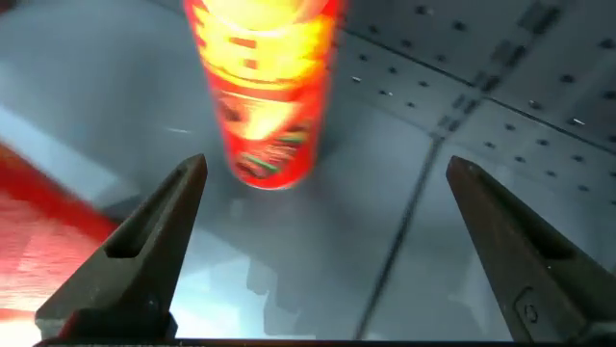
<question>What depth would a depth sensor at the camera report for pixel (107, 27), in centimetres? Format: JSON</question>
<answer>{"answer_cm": 29.4}</answer>
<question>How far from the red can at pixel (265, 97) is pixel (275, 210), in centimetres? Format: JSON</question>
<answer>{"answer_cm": 10.5}</answer>
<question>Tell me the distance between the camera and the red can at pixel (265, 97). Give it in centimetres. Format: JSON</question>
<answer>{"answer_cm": 15.0}</answer>
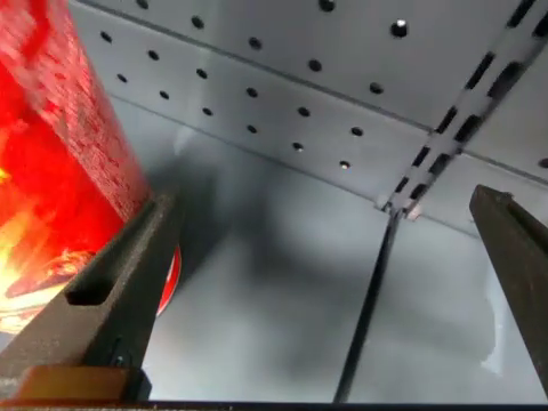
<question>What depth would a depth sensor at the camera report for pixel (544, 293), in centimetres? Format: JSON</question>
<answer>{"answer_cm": 8.1}</answer>
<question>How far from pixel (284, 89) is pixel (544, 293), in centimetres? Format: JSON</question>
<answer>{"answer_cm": 12.7}</answer>
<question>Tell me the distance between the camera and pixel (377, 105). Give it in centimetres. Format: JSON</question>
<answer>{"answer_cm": 15.3}</answer>
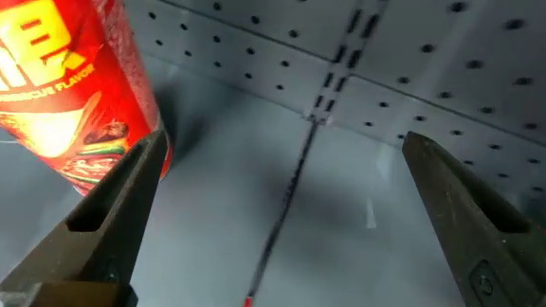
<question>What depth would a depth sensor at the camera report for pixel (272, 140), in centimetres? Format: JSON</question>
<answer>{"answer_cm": 24.1}</answer>
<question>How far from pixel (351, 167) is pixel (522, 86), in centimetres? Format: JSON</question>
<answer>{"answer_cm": 11.3}</answer>
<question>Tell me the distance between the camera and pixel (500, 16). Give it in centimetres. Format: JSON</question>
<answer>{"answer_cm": 14.5}</answer>
